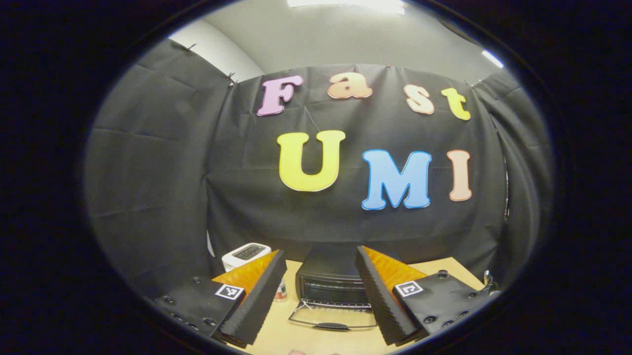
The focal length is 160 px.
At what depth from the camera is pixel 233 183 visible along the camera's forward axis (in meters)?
0.850

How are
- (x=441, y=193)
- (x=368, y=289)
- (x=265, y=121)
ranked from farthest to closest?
(x=265, y=121), (x=441, y=193), (x=368, y=289)

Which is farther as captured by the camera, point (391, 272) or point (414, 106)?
point (414, 106)

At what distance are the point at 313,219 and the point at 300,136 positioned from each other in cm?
48.7

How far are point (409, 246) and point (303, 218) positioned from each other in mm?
581

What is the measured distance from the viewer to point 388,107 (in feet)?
2.304

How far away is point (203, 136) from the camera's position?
2.662ft

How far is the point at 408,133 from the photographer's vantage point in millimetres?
685

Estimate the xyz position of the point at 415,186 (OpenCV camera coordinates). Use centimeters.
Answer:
(48.7, 3.2, 67.4)

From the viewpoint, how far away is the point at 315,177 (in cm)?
76.0

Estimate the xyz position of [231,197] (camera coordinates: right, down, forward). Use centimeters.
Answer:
(-51.7, 12.0, 85.0)

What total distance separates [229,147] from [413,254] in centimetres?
129.3

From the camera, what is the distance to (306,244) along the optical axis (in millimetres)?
763

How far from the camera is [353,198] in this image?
731 millimetres

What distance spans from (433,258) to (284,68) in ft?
10.501

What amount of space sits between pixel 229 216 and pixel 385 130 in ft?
3.451

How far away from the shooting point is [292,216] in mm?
782

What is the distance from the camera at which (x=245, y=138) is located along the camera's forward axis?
86.6 centimetres

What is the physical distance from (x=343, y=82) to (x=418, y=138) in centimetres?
57.4

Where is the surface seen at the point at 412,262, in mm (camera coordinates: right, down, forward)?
(526, 514, 641)

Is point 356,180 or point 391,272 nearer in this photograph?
point 391,272

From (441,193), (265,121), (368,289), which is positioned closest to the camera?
(368,289)

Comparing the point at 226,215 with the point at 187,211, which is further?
the point at 226,215
